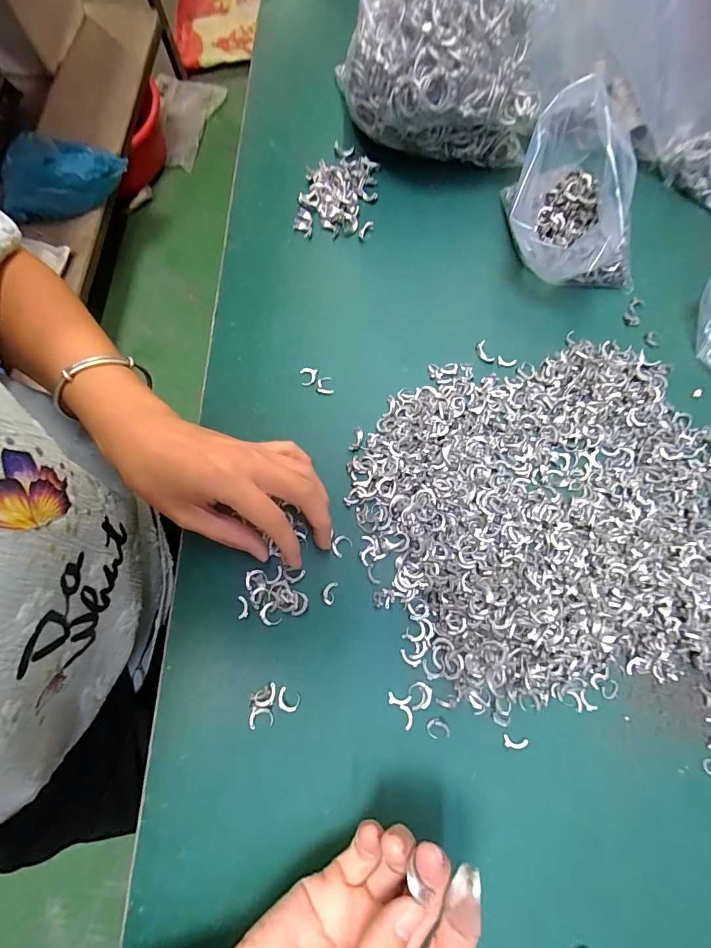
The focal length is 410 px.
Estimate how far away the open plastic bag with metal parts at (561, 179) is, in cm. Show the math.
Opposite edges: (594, 72), (580, 286)
True size ≈ 16.1 cm
Size in the image = sqrt((594 - 580)^2 + (286 - 72)^2) = 214 px
Distance from the camera = focal length * true size / size in the image = 410 * 16.1 / 214 = 30.8 cm
